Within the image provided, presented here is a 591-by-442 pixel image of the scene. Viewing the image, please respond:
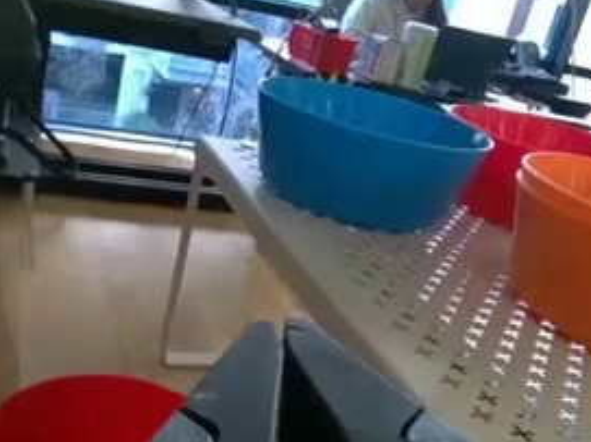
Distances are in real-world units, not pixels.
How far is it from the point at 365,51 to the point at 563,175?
2.269 metres

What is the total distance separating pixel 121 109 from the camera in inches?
124.06

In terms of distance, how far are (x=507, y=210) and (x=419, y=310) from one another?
14.5 centimetres

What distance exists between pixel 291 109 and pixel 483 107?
0.173 m

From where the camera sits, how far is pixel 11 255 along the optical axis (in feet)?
1.785

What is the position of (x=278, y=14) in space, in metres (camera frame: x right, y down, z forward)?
(-0.092, -0.996, 3.422)

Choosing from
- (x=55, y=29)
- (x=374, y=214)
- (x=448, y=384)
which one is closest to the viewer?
(x=448, y=384)

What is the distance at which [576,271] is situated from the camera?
9.90 inches

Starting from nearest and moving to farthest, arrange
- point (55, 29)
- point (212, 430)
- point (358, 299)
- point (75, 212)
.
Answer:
1. point (212, 430)
2. point (358, 299)
3. point (75, 212)
4. point (55, 29)

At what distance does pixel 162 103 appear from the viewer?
10.431ft

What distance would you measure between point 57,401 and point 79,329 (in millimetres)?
145

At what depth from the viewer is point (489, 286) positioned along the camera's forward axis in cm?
30.4

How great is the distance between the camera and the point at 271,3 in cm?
339.8

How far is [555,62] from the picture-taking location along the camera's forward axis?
3.981 metres

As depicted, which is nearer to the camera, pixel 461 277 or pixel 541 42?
pixel 461 277

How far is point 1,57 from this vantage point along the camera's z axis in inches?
24.03

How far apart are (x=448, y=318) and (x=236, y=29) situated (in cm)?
102.5

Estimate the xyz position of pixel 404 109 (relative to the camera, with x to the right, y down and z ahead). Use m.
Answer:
(0.059, -0.061, 0.401)

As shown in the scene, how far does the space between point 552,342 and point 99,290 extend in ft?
1.181

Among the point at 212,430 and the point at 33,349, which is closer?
the point at 212,430

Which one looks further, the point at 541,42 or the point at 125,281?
the point at 541,42

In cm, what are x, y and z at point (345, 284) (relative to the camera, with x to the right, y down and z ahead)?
(1.8, 2.4, 27.0)

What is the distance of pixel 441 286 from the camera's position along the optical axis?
0.291 m
